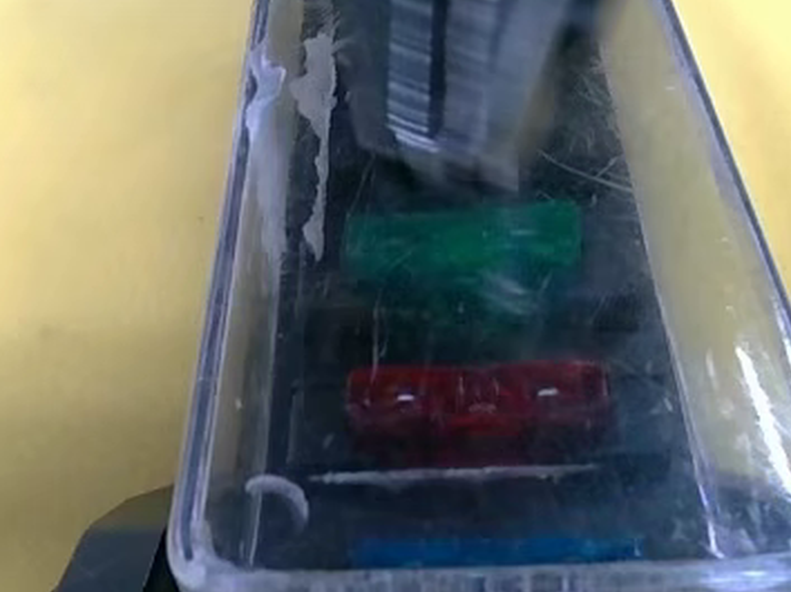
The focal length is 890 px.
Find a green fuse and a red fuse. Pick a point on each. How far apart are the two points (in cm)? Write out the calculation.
Green fuse: at (481, 262), depth ≈ 7.1 cm
Red fuse: at (532, 409), depth ≈ 6.3 cm
Difference across the image ≈ 1.2 cm
Depth difference = 7.1 − 6.3 = 0.8 cm
Straight-line distance = √(difference across the image² + depth difference²) = √(1.2² + 0.8²) = 1.4 cm
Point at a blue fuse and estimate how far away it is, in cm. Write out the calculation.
Pixel: (443, 552)
Edges: (351, 554), (642, 547)
Span in the image = √((642 − 351)² + (554 − 547)²) = 291 px
Actual span ≈ 1.8 cm
Distance = focal length × actual span ÷ span in the image = 890 × 1.8 ÷ 291 = 5.5 cm
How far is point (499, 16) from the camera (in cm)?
7.3
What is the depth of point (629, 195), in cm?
7.4
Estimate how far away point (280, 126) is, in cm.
7.6
